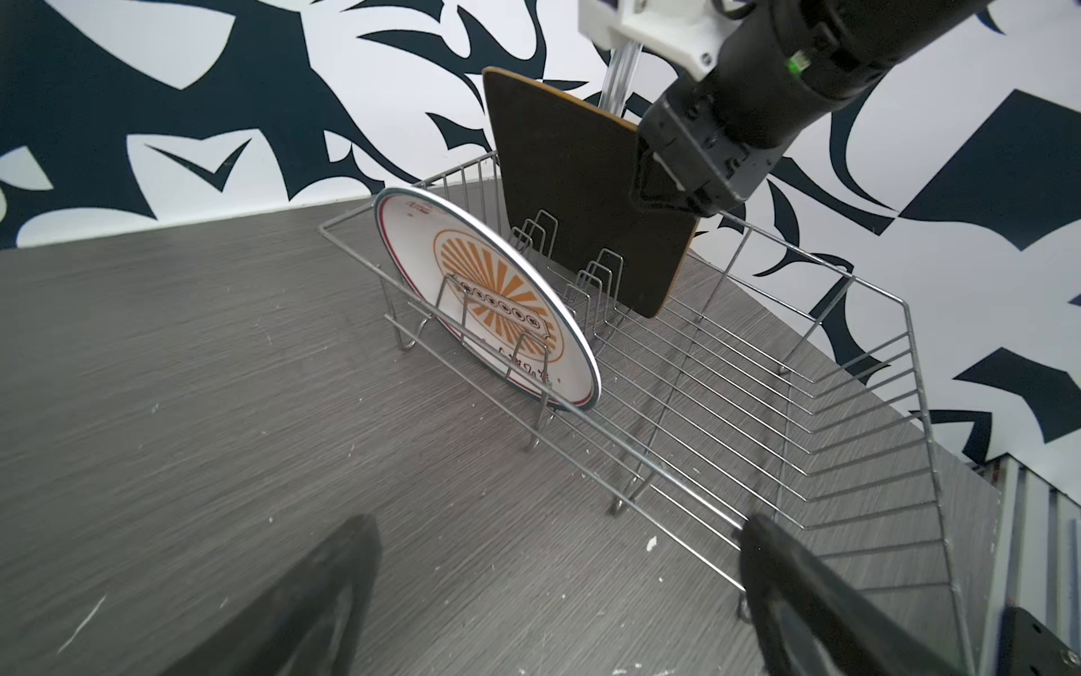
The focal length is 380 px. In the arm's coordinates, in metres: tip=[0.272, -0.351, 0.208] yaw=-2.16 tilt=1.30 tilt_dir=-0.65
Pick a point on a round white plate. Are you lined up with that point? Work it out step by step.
Round white plate: pixel (437, 243)
Going straight down, the gripper lands at: (475, 670)
Offset right in the image: about -0.070 m
Offset up in the image: about 0.205 m
Image right, in the arm's axes = (cos(yaw), sin(yaw)) = (cos(-2.16), sin(-2.16)) = (-0.556, -0.831)
Image up, in the arm's axes = (-sin(yaw), cos(yaw)) = (0.831, -0.556)
Move = offset right * image right + offset up * image up = -0.070 * (-0.556, -0.831) + 0.205 * (0.831, -0.556) = (0.209, -0.056) m
Goal = tip + move = (0.272, -0.351) + (0.209, -0.056) = (0.481, -0.407) m
Length of the move = sqrt(0.209^2 + (-0.056)^2) = 0.216 m
Lined up (within 0.02 m)? 0.216 >= 0.02, so no
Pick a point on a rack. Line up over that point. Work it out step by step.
Rack: pixel (729, 426)
Going straight down, the gripper lands at: (475, 670)
Offset right in the image: about 0.230 m
Offset up in the image: about 0.181 m
Image right, in the arm's axes = (cos(yaw), sin(yaw)) = (cos(-2.16), sin(-2.16)) = (-0.556, -0.831)
Image up, in the arm's axes = (-sin(yaw), cos(yaw)) = (0.831, -0.556)
Move = offset right * image right + offset up * image up = 0.230 * (-0.556, -0.831) + 0.181 * (0.831, -0.556) = (0.023, -0.292) m
Goal = tip + move = (0.272, -0.351) + (0.023, -0.292) = (0.295, -0.643) m
Length of the move = sqrt(0.023^2 + (-0.292)^2) = 0.293 m
Lined up already (within 0.02 m)? 0.293 >= 0.02, so no
